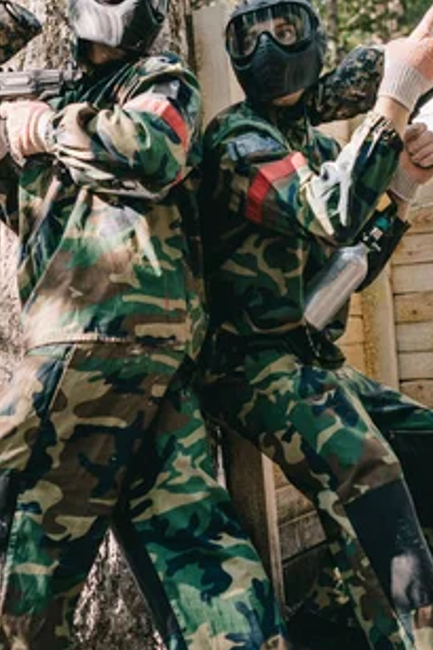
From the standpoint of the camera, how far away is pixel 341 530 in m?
2.79

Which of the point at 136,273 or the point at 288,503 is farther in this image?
the point at 288,503

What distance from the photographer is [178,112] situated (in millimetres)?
2684

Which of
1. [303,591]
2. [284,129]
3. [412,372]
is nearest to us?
[284,129]

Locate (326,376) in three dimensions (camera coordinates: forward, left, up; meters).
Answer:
(2.97, -0.34, -0.16)

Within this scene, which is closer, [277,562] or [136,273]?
[136,273]

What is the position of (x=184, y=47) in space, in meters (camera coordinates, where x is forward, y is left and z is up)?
(3.69, 0.12, 1.08)

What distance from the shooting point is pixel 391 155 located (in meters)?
2.69

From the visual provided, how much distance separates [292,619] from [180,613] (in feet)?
3.63

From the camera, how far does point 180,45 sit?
12.0 ft

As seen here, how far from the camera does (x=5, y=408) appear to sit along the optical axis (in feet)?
8.66

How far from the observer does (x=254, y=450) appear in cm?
356

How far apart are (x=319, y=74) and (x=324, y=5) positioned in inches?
687

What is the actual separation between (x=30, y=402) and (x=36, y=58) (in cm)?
155

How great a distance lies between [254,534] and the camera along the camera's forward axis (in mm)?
3624

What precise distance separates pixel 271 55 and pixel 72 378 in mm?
1234

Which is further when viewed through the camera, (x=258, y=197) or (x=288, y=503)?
(x=288, y=503)

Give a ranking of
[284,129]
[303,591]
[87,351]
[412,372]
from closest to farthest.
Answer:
[87,351], [284,129], [303,591], [412,372]

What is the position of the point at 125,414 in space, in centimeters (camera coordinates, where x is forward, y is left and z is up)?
(265, 26, -25)

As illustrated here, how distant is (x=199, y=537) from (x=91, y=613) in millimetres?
992

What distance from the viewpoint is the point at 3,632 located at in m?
2.59

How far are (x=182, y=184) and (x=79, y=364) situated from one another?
2.16 ft

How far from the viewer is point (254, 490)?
142 inches
